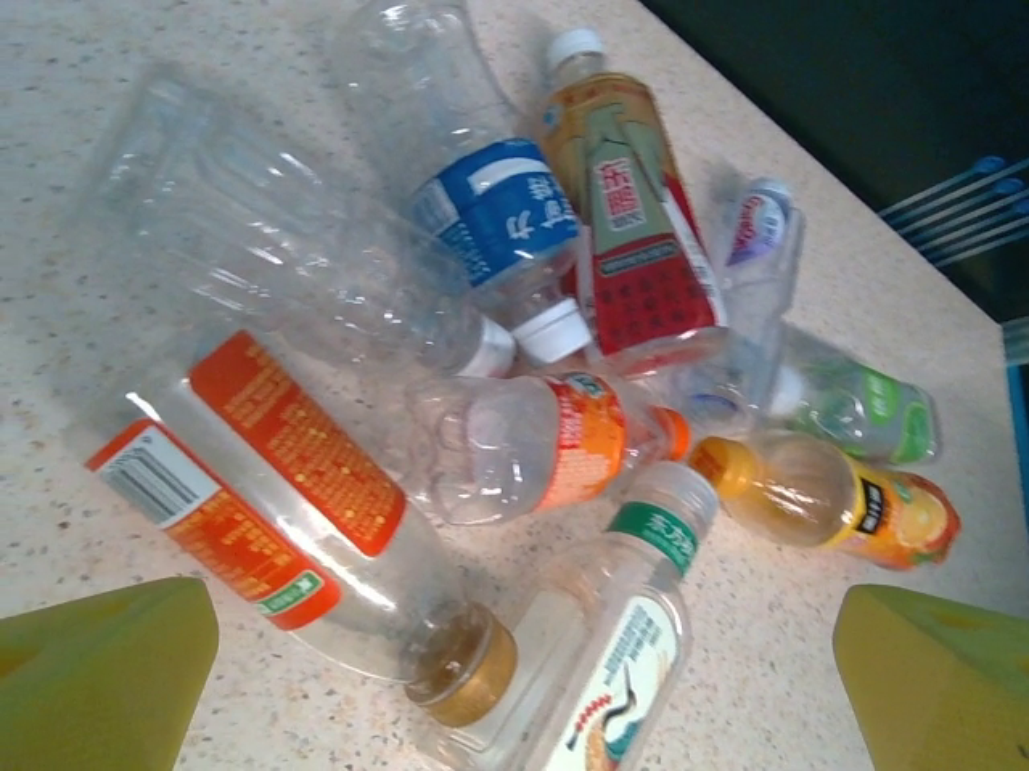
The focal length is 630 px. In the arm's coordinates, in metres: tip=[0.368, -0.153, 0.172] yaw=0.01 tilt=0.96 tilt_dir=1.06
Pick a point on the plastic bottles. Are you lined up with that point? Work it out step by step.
Plastic bottles: pixel (531, 442)
Where the gripper would land if lowered vertically: (302, 599)
Offset right in the picture ≈ 0.074 m
Offset up in the picture ≈ 0.054 m
Picture right, in the arm's axes = (cos(yaw), sin(yaw)) = (cos(0.01), sin(0.01)) = (1.000, 0.010)
Picture up, in the arm's axes = (-sin(yaw), cos(yaw)) = (-0.010, 1.000)
Move = offset right * picture right + offset up * picture up = 0.074 * (1.000, 0.010) + 0.054 * (-0.010, 1.000) = (0.073, 0.055) m
Target = tip + move = (0.368, -0.153) + (0.073, 0.055) = (0.441, -0.098) m
Length of the move = sqrt(0.073^2 + 0.055^2) = 0.091 m
Lined up (within 0.02 m)? 0.091 >= 0.02, so no
